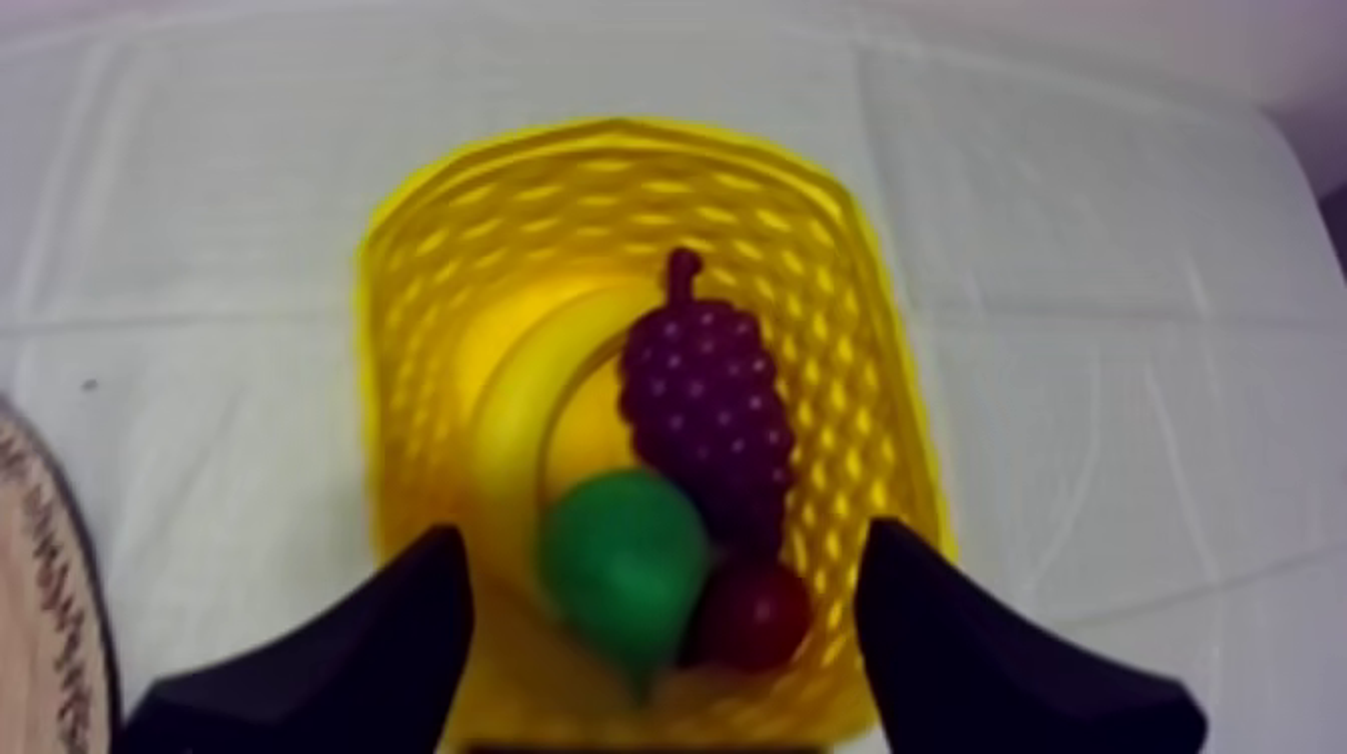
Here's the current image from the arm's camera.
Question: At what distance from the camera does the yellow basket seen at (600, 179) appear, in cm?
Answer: Roughly 27.8 centimeters from the viewpoint.

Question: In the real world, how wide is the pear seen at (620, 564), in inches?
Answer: 2.4 inches, roughly.

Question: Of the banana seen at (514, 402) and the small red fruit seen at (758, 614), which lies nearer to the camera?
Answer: The small red fruit sits closer.

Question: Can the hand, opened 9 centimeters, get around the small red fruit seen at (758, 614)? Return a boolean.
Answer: True

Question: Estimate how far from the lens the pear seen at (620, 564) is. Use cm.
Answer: That's 25.4 centimeters.

